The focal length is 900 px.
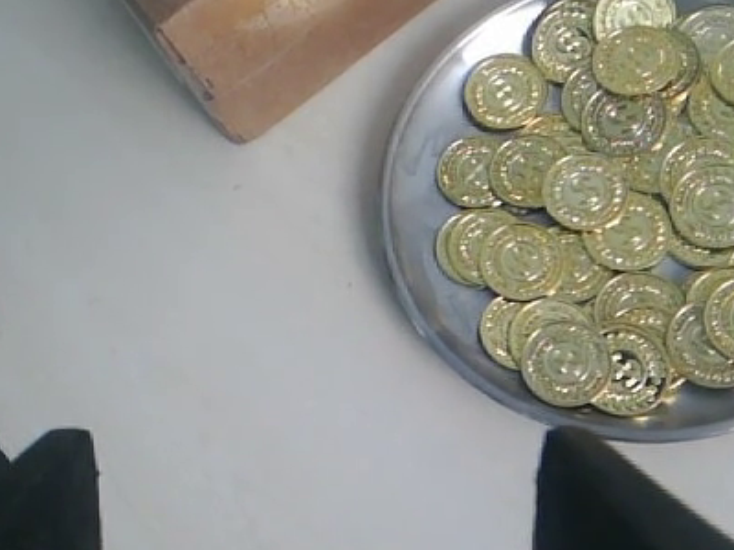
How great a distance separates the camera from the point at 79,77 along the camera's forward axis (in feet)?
1.53

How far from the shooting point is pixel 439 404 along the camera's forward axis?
37.6 centimetres

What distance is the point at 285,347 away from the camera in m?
0.40

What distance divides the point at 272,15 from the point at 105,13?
15.5cm

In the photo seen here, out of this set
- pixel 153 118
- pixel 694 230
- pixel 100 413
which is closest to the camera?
pixel 694 230

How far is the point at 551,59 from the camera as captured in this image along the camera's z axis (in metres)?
0.40

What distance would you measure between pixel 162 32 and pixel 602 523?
0.940 ft

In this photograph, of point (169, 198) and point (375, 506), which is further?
point (169, 198)

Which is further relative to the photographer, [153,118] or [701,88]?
[153,118]

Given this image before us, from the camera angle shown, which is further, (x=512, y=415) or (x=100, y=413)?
(x=100, y=413)

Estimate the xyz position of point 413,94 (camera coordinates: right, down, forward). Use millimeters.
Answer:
(21, -81, 402)

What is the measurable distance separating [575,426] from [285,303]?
134mm

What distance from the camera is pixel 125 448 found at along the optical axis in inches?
15.83

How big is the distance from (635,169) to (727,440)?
0.11 meters

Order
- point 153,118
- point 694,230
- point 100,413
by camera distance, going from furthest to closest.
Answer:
point 153,118, point 100,413, point 694,230

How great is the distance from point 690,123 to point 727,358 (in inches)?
3.86

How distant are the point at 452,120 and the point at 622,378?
13.4cm

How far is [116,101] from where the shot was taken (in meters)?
0.46

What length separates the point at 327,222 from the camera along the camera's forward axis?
1.347ft

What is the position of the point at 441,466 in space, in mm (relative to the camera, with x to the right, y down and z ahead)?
(29, 77, 369)

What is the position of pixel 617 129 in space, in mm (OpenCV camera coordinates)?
(104, -61, 385)

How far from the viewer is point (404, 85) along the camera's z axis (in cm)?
42.2

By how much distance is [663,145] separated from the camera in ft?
1.24
